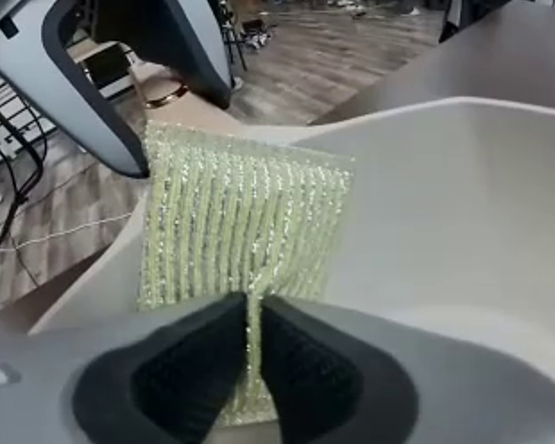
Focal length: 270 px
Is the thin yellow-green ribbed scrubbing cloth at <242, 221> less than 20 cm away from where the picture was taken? yes
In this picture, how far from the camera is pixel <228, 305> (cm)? ~10.5 cm
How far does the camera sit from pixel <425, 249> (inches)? ~5.6 in
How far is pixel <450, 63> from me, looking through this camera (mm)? ~319 mm
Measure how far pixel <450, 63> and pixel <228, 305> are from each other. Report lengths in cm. ~42.8 cm
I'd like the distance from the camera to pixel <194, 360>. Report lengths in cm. ~8.4 cm
